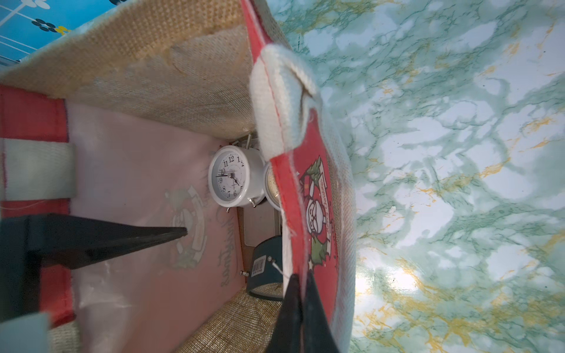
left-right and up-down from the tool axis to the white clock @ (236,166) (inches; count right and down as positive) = [-3.2, 1.1]
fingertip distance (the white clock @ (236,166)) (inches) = 8.3
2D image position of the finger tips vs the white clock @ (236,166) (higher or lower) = lower
